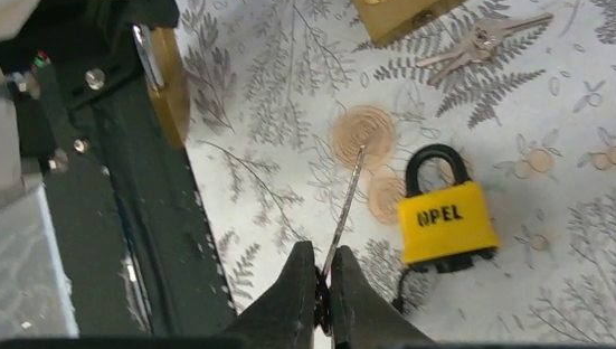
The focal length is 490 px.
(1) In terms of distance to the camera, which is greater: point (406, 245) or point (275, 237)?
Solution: Point (275, 237).
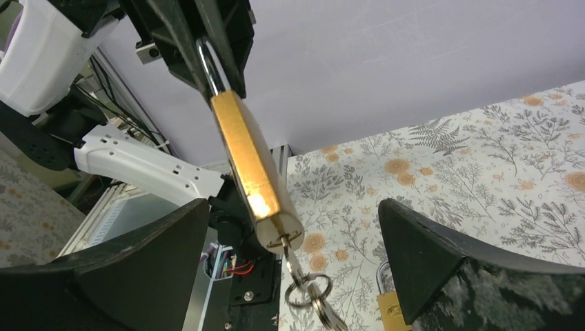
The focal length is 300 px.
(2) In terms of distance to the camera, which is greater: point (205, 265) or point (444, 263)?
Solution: Point (205, 265).
